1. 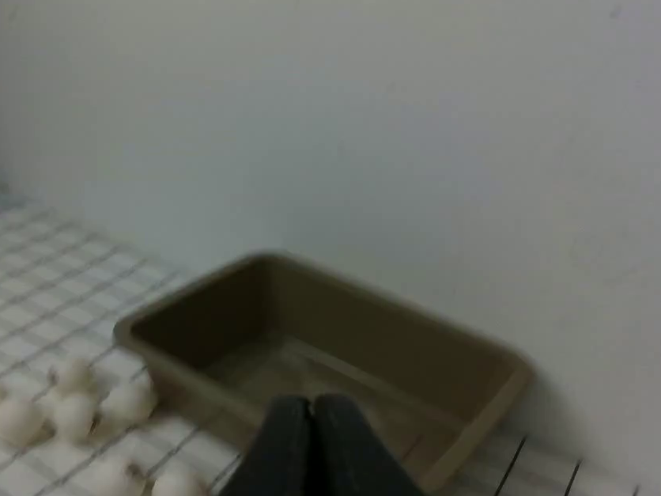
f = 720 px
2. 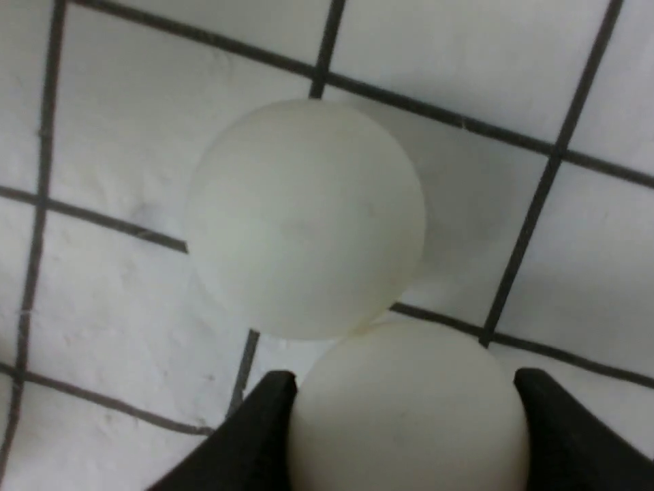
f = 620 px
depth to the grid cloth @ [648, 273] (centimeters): 12.0
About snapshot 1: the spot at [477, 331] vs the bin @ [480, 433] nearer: bin @ [480, 433]
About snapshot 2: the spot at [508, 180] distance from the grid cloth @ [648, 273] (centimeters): 3.5
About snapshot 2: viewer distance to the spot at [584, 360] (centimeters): 12.6
